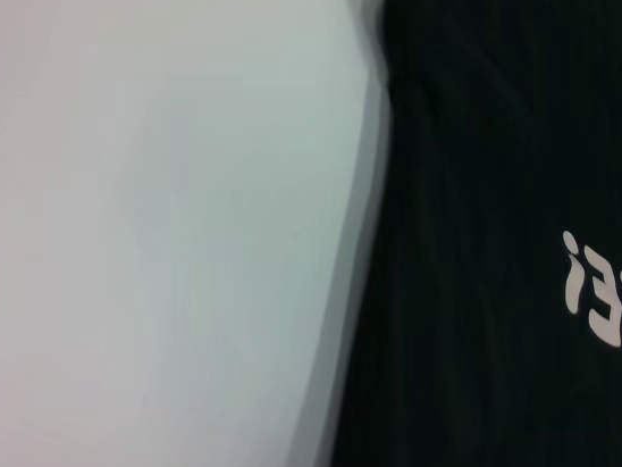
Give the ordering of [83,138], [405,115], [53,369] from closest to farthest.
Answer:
[53,369] → [83,138] → [405,115]

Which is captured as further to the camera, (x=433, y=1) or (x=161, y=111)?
(x=433, y=1)

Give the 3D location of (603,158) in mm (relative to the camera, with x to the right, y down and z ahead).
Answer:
(188, -48, 451)

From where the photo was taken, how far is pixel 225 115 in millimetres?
232

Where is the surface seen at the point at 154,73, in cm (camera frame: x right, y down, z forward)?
(-4.8, -5.0, 21.6)

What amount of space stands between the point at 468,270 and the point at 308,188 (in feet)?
0.28

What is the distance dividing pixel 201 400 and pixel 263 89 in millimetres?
116

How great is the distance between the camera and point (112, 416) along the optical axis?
0.560 feet

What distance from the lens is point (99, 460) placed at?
16.5cm

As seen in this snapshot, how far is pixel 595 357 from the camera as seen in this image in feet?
1.17

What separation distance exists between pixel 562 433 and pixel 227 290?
18.7cm

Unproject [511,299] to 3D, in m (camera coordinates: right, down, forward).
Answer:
(0.090, 0.030, 0.311)

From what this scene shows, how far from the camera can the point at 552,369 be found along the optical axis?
32.2cm

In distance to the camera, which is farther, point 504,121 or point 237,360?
point 504,121

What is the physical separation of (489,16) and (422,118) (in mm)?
126

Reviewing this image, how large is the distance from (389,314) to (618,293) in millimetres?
209

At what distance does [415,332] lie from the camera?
0.837 feet

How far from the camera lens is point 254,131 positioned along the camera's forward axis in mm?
239

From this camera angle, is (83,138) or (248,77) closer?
(83,138)

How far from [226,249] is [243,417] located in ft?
0.17

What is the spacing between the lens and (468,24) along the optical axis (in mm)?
364

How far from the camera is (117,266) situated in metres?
0.18

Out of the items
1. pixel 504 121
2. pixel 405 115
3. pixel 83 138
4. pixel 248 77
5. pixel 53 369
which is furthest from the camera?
pixel 504 121
